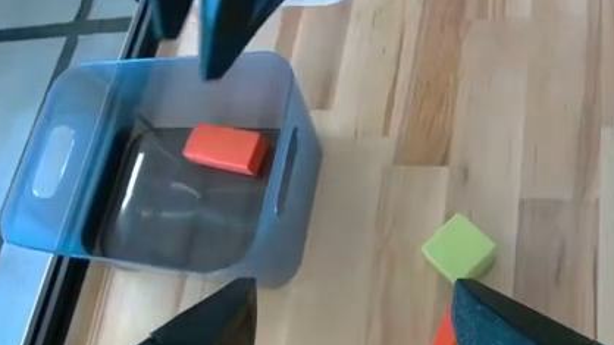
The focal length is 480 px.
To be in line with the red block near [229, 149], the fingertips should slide 3.1 in left.
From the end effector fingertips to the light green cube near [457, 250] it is 6.8 in.
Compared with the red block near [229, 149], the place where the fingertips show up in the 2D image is lower.
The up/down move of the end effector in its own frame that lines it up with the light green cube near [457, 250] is 2.0 in down.
